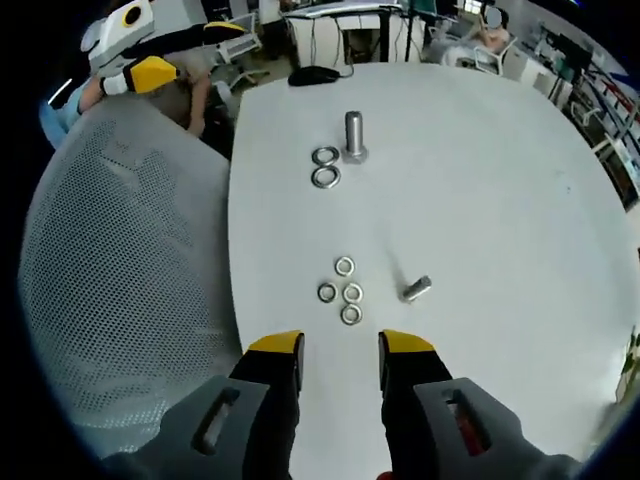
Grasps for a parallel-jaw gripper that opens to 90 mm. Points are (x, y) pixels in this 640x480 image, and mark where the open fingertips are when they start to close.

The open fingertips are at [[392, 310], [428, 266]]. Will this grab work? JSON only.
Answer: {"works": true}

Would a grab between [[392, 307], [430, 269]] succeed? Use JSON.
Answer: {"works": true}

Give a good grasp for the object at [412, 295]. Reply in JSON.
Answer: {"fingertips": [[392, 270], [436, 310]]}

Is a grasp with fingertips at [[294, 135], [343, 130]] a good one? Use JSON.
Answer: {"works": false, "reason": "finger_hits_object"}

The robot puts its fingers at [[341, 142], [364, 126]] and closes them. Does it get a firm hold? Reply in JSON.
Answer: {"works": true}

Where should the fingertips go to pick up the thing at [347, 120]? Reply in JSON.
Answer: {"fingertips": [[338, 138], [369, 134]]}

